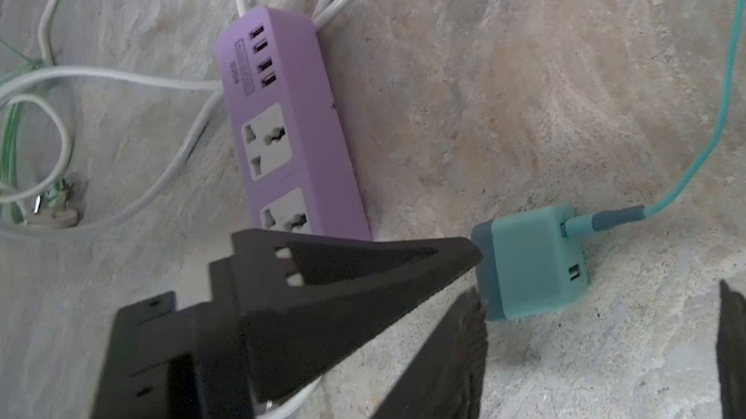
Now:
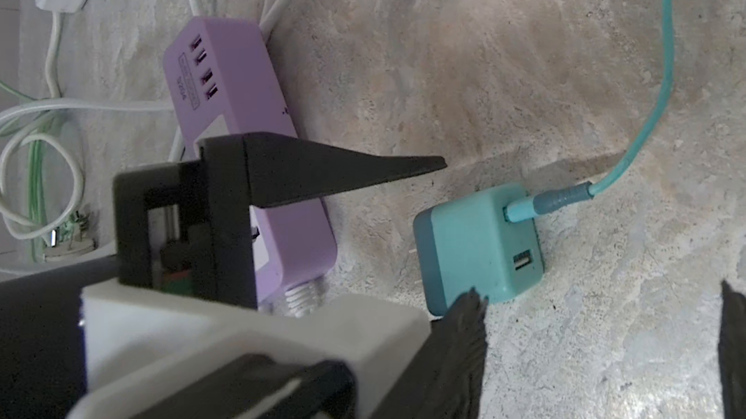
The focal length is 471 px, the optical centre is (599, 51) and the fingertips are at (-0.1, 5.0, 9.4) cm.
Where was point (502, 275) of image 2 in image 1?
[561, 284]
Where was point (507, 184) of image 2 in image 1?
[563, 200]
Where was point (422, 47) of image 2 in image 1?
[485, 64]
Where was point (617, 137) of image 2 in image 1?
[672, 168]
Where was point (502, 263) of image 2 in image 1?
[562, 273]
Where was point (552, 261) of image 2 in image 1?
[599, 273]
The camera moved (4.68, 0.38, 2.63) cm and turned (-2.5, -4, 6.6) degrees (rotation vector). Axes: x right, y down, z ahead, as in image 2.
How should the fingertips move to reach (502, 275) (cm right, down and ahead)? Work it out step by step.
Match in image 1: (561, 284)
Lens distortion: small
Without the rotation = (561, 284) rotated by (2.5, 4, -6.6) degrees = (620, 260)
Parallax in x = 620 - 502 = 118 px
Pixels from centre = 620 - 599 = 21 px
Depth = (focal length × move right - pixels from centre × move ahead) / parallax = (471 × 4.68 - 21 × 2.63) / 118 = (2204.28 - 55.23) / 118 = 2149.05 / 118 = 18.2 cm
Right of the camera ≈ -3.7 cm
Down from the camera ≈ 8.0 cm
From the fingertips = (right, down, depth) - fingertips = (-3.7, 8.0, 18.2) - (-0.1, 5.0, 9.4) = (-3.6, 3.0, 8.8) cm
Between the fingers? no
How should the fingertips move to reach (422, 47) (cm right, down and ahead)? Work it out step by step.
Match in image 1: (485, 64)
Lens distortion: small
Without the rotation = (485, 64) rotated by (2.5, 4, -6.6) degrees = (520, 54)
Parallax in x = 520 - 422 = 98 px
Pixels from centre = 520 - 599 = -79 px
Depth = (focal length × move right - pixels from centre × move ahead) / parallax = (471 × 4.68 - (-79) × 2.63) / 98 = (2204.28 - (-207.77)) / 98 = 2412.05 / 98 = 24.6 cm
Right of the camera = (x - centre x) × depth / focal length = (422 - 599) × 24.6 / 471 = -9.2 cm
Down from the camera = (y - centre y) × depth / focal length = (47 - 51) × 24.6 / 471 = -0.2 cm
From the fingertips = (right, down, depth) - fingertips = (-9.2, -0.2, 24.6) - (-0.1, 5.0, 9.4) = (-9.1, -5.2, 15.2) cm
Between the fingers? no
